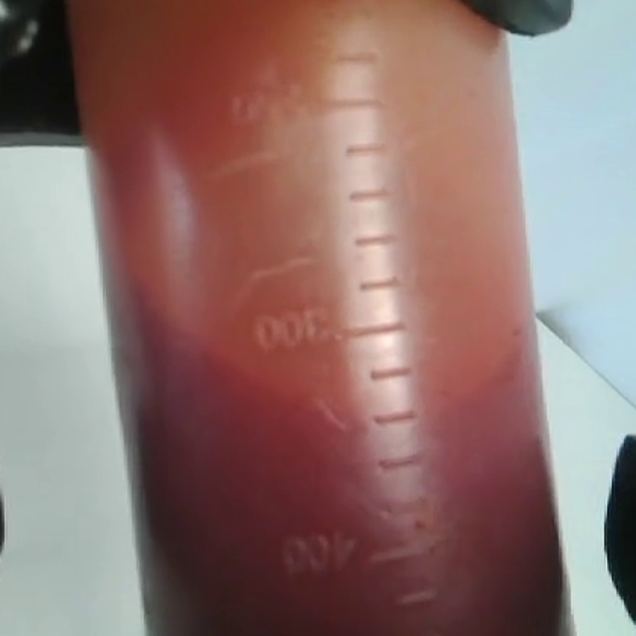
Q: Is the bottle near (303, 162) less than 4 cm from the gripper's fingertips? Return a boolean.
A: False
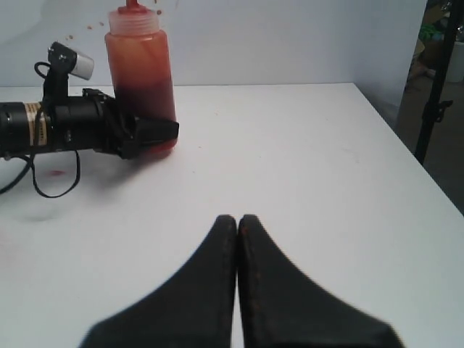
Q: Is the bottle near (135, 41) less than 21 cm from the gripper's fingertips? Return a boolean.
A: False
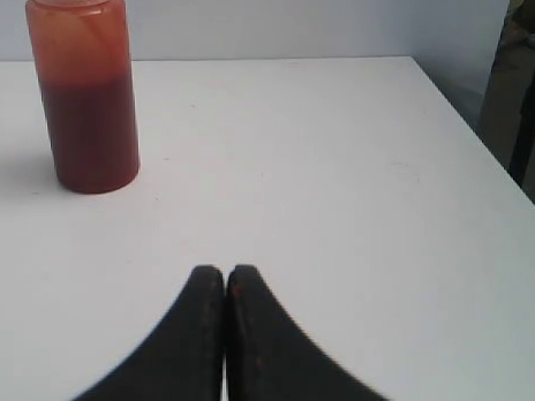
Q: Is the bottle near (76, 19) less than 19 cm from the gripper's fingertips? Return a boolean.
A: False
